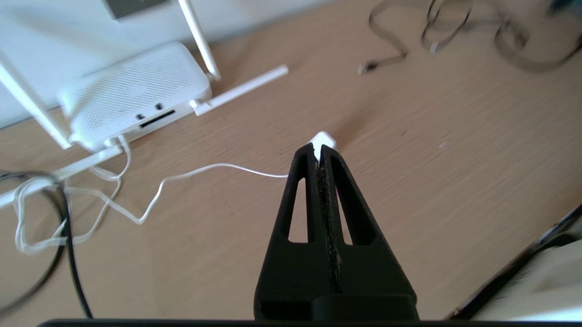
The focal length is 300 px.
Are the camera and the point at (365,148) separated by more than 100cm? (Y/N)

N

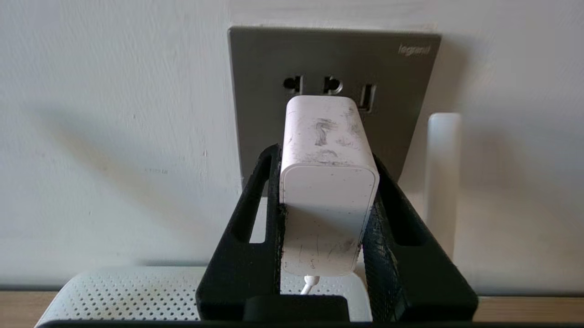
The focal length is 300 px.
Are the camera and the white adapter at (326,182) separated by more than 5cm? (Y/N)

Y

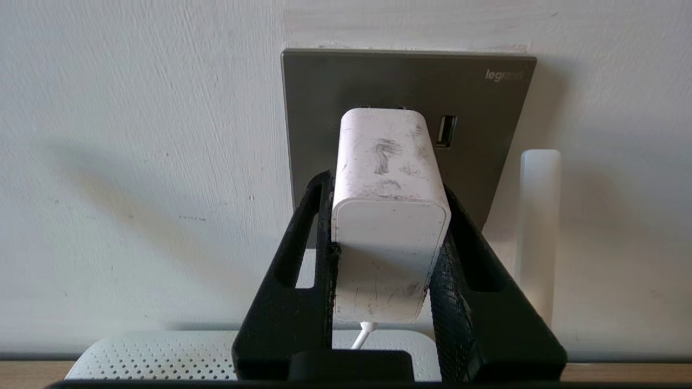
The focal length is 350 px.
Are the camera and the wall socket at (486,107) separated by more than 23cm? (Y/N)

N

